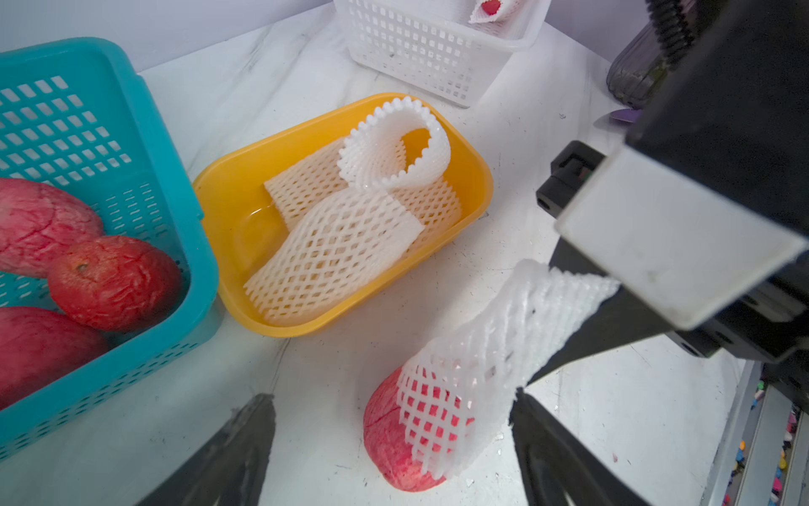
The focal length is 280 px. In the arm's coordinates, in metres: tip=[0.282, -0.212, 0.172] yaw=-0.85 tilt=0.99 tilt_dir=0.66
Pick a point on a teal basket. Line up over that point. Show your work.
Teal basket: pixel (85, 139)
Going straight down, the gripper lands at: (385, 415)
Gap right in the image ~ -0.278 m
Gap up in the image ~ 0.207 m
Image right, in the arm's axes = (cos(yaw), sin(yaw)) = (cos(-0.85), sin(-0.85)) = (0.660, -0.751)
Image up, in the arm's axes = (-sin(yaw), cos(yaw)) = (0.751, 0.660)
Move = gap right * image right + gap up * image up = -0.278 * (0.660, -0.751) + 0.207 * (0.751, 0.660) = (-0.028, 0.345) m
Target = tip + move = (0.282, -0.212) + (-0.028, 0.345) = (0.254, 0.133) m
Length of the move = sqrt((-0.028)**2 + 0.345**2) = 0.346 m
Already lined up (within 0.02 m)? 0.346 >= 0.02, so no
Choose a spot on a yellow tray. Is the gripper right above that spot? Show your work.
Yellow tray: pixel (245, 229)
Going straight down, the gripper lands at: (385, 415)
Gap right in the image ~ -0.138 m
Gap up in the image ~ 0.152 m
Image right, in the arm's axes = (cos(yaw), sin(yaw)) = (cos(-0.85), sin(-0.85)) = (0.660, -0.751)
Image up, in the arm's axes = (-sin(yaw), cos(yaw)) = (0.751, 0.660)
Move = gap right * image right + gap up * image up = -0.138 * (0.660, -0.751) + 0.152 * (0.751, 0.660) = (0.023, 0.204) m
Target = tip + move = (0.282, -0.212) + (0.023, 0.204) = (0.305, -0.008) m
Length of the move = sqrt(0.023**2 + 0.204**2) = 0.205 m
Lined up (within 0.02 m)? 0.205 >= 0.02, so no
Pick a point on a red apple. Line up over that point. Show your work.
Red apple: pixel (116, 281)
Going straight down, the gripper lands at: (385, 415)
Gap right in the image ~ -0.186 m
Gap up in the image ~ 0.074 m
Image right, in the arm's axes = (cos(yaw), sin(yaw)) = (cos(-0.85), sin(-0.85)) = (0.660, -0.751)
Image up, in the arm's axes = (-sin(yaw), cos(yaw)) = (0.751, 0.660)
Move = gap right * image right + gap up * image up = -0.186 * (0.660, -0.751) + 0.074 * (0.751, 0.660) = (-0.067, 0.189) m
Target = tip + move = (0.282, -0.212) + (-0.067, 0.189) = (0.215, -0.023) m
Length of the move = sqrt((-0.067)**2 + 0.189**2) = 0.201 m
Already lined up (within 0.02 m)? 0.201 >= 0.02, so no
